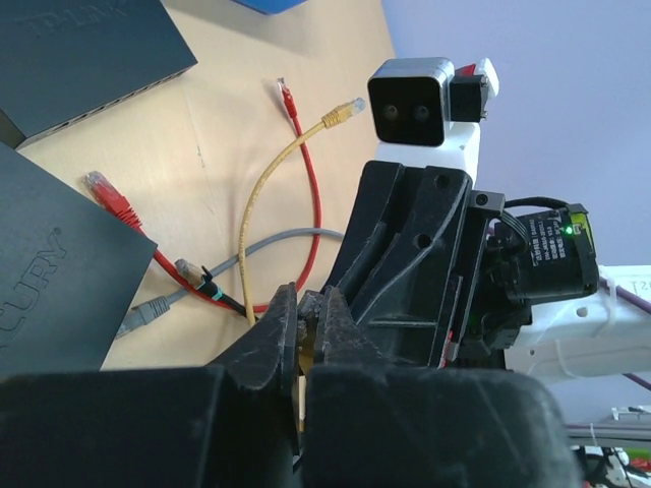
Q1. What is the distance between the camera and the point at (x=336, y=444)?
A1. 3.0 cm.

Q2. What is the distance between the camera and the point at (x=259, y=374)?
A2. 7.0 cm.

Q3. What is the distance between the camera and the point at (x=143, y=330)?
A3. 26.2 cm.

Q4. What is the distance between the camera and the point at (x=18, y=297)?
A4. 18.9 cm.

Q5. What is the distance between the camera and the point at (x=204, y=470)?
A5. 3.5 cm.

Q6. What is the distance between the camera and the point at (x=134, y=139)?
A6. 28.5 cm.

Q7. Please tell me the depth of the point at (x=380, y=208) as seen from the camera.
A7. 19.8 cm.

